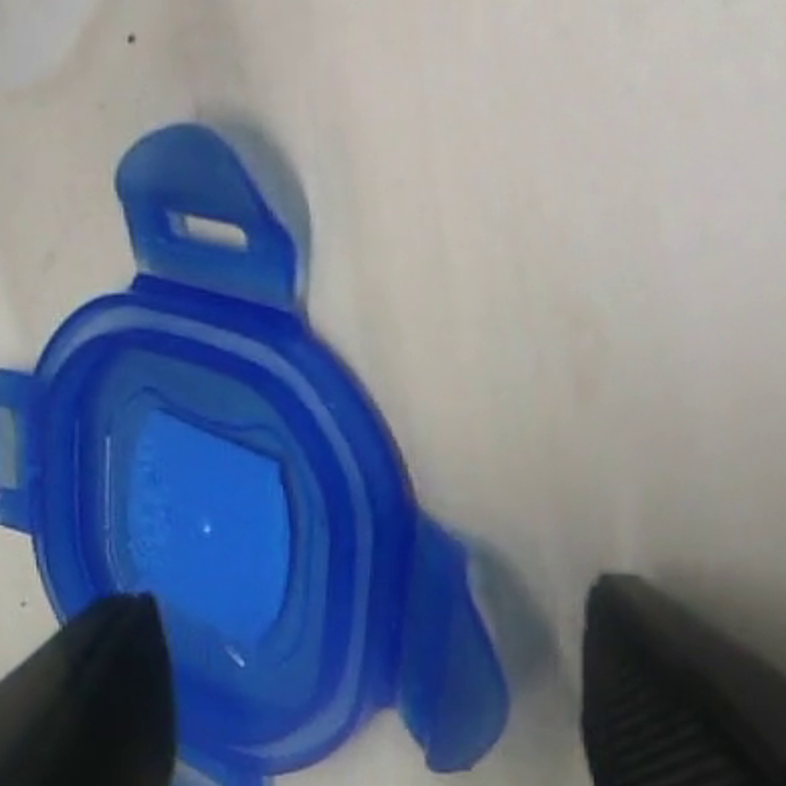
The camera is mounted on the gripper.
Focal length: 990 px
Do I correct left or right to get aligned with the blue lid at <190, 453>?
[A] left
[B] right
[A] left
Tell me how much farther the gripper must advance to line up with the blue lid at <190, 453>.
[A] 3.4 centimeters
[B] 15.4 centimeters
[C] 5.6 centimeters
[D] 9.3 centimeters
[C] 5.6 centimeters
